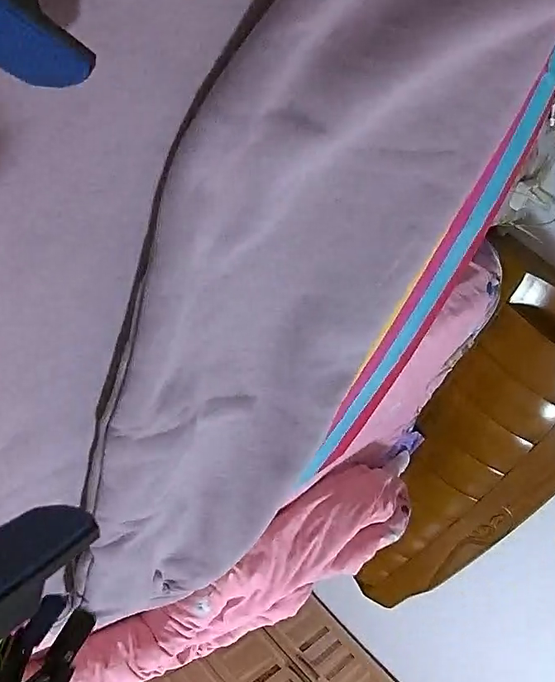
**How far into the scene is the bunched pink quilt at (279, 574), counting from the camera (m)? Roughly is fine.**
Approximately 1.13 metres.

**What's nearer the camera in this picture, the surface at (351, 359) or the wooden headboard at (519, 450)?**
The surface at (351, 359).

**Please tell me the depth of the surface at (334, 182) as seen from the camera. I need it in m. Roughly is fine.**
About 0.24 metres from the camera.

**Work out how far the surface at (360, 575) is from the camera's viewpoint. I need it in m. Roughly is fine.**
2.15 metres, roughly.

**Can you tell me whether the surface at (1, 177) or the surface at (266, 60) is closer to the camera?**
The surface at (1, 177) is closer to the camera.

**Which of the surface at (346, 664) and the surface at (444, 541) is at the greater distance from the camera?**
Probably the surface at (346, 664).

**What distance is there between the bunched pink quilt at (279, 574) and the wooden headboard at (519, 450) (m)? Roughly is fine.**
About 0.89 metres, straight-line.

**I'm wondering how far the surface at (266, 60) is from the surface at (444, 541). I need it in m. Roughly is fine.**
They're about 2.01 metres apart.

